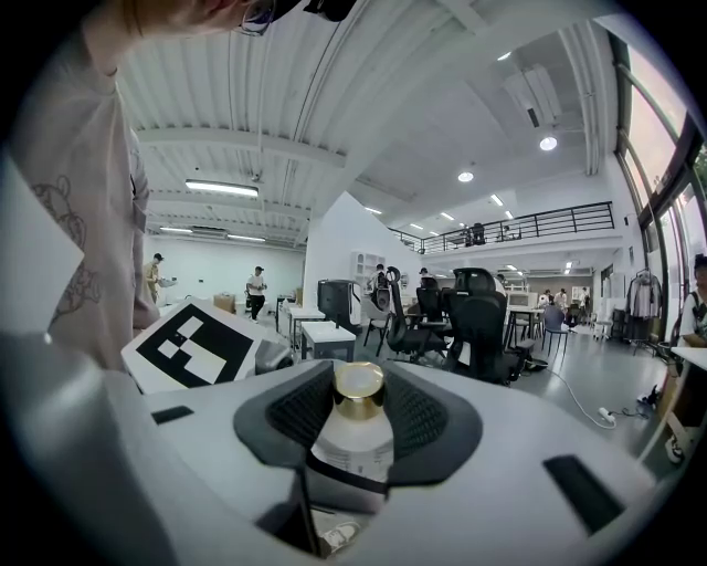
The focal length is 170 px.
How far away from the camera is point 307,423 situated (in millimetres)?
69

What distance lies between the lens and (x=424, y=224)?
6359 millimetres

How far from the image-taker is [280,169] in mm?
2037

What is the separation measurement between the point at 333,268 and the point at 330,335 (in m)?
2.197

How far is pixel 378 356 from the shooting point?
7.030ft

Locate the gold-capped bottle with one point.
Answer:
(356, 427)

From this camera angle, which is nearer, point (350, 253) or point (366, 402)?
point (366, 402)

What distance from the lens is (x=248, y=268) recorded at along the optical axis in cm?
491.7

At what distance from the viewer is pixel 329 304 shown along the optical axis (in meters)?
2.860

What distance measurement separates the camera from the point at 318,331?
5.408ft

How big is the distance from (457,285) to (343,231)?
10.507 feet

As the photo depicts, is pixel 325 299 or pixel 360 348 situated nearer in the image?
pixel 360 348

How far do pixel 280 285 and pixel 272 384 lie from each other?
573.8 centimetres

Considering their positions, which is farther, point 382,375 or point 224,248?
point 224,248

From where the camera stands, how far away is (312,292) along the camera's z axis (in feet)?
10.333

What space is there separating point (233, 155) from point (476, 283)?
2.961m

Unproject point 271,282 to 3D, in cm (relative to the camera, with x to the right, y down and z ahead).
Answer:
(-279.2, 1.9, 513.0)

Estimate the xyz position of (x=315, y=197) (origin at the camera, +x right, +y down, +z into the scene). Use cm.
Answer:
(-77.0, -157.9, 289.1)
